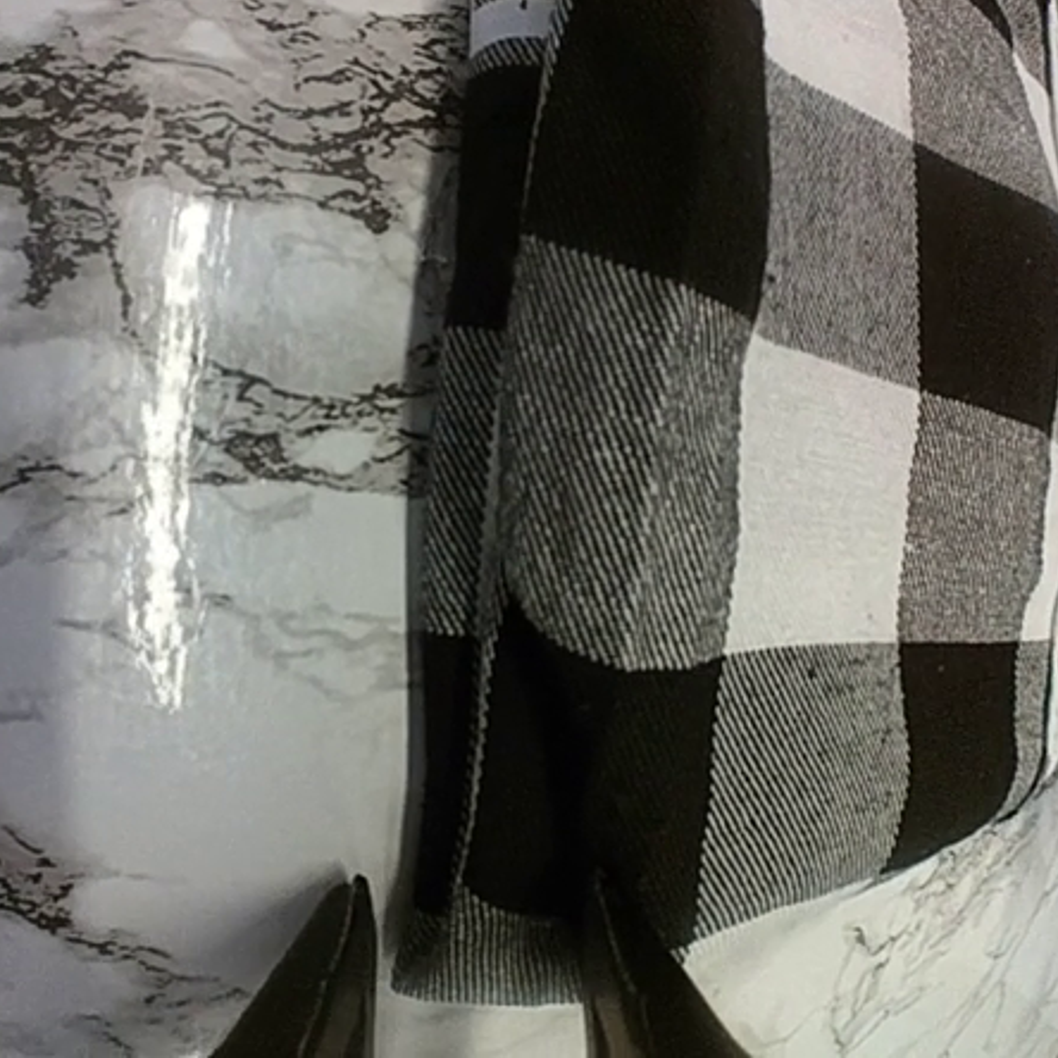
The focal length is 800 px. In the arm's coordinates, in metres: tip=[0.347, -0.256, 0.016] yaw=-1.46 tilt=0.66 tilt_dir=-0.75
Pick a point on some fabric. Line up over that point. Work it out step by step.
Fabric: pixel (801, 365)
Where the gripper would land: (478, 920)
Offset right in the image ~ 0.043 m
Offset up in the image ~ 0.071 m
Image right, in the arm's axes = (cos(yaw), sin(yaw)) = (cos(-1.46), sin(-1.46)) = (0.111, -0.994)
Image up, in the arm's axes = (-sin(yaw), cos(yaw)) = (0.994, 0.111)
Move = offset right * image right + offset up * image up = 0.043 * (0.111, -0.994) + 0.071 * (0.994, 0.111) = (0.075, -0.035) m
Goal = tip + move = (0.347, -0.256) + (0.075, -0.035) = (0.422, -0.291) m
Distance to move = sqrt(0.075**2 + (-0.035)**2) = 0.083 m
Lined up already (within 0.02 m)? 0.083 >= 0.02, so no
